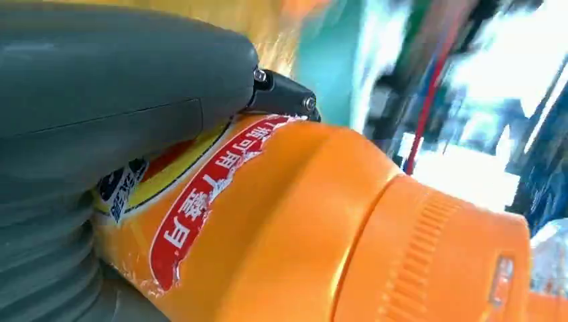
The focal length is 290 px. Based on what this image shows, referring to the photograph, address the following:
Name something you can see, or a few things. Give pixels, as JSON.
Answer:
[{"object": "labelled bottle", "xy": [301, 222]}]

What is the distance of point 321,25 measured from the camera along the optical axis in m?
0.59

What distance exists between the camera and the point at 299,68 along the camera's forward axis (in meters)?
0.56
